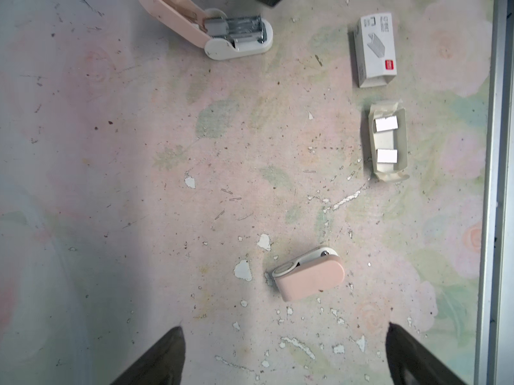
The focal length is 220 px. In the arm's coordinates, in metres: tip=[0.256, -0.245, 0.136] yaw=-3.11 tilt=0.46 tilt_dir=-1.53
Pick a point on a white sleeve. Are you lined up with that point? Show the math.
White sleeve: at (374, 50)
Spot straight below the gripper: (282, 266)
Gap right in the picture ≈ 0.088 m
Gap up in the picture ≈ 0.192 m
Picture right, in the arm's axes = (cos(yaw), sin(yaw)) = (cos(-3.11), sin(-3.11)) = (-1.000, -0.032)
Picture up, in the arm's axes = (-sin(yaw), cos(yaw)) = (0.032, -1.000)
Move = gap right · picture right + gap up · picture up = 0.088 · (-1.000, -0.032) + 0.192 · (0.032, -1.000) = (-0.082, -0.195) m
New position = tip + move = (0.256, -0.245) + (-0.082, -0.195) = (0.174, -0.440) m
Length of the move = √((-0.082)² + (-0.195)²) = 0.212 m
Lined up (within 0.02 m)? 0.212 ≥ 0.02, so no
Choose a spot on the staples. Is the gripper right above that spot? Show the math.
Staples: at (386, 124)
Spot straight below the gripper: (282, 266)
Gap right in the picture ≈ 0.105 m
Gap up in the picture ≈ 0.131 m
Picture right, in the arm's axes = (cos(yaw), sin(yaw)) = (cos(-3.11), sin(-3.11)) = (-1.000, -0.032)
Picture up, in the arm's axes = (-sin(yaw), cos(yaw)) = (0.032, -1.000)
Move = gap right · picture right + gap up · picture up = 0.105 · (-1.000, -0.032) + 0.131 · (0.032, -1.000) = (-0.101, -0.134) m
New position = tip + move = (0.256, -0.245) + (-0.101, -0.134) = (0.155, -0.379) m
Length of the move = √((-0.101)² + (-0.134)²) = 0.168 m
Lined up (within 0.02 m)? 0.168 ≥ 0.02, so no
